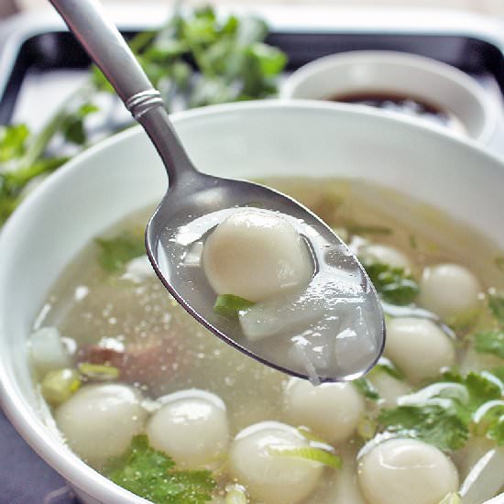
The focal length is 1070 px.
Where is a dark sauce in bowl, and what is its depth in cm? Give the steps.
Location: (404, 107)
Endpoints: (327, 98), (463, 124)
Apparent size = √((463 − 327)² + (124 − 98)²) = 138 px
True size ≈ 5.7 cm
Depth = focal length × true size / apparent size = 1070 × 5.7 / 138 = 44.2 cm
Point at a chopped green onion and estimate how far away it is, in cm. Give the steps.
Location: (310, 455)
Endpoints: (269, 448), (342, 461)
Apparent size = √((342 − 269)² + (461 − 448)²) = 74 px
True size ≈ 2.0 cm
Depth = focal length × true size / apparent size = 1070 × 2.0 / 74 = 28.9 cm
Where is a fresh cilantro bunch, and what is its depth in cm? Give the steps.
Location: (208, 60)
Endpoints: (94, 71), (285, 60)
Apparent size = √((285 − 94)² + (71 − 60)²) = 191 px
True size ≈ 7.8 cm
Depth = focal length × true size / apparent size = 1070 × 7.8 / 191 = 43.7 cm
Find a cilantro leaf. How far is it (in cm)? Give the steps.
Location: (427, 425)
Endpoints: (379, 414), (468, 434)
Apparent size = √((468 − 379)² + (434 − 414)²) = 91 px
True size ≈ 2.5 cm
Depth = focal length × true size / apparent size = 1070 × 2.5 / 91 = 29.4 cm
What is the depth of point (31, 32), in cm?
45.6
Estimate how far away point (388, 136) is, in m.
0.346
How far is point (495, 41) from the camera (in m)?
0.452
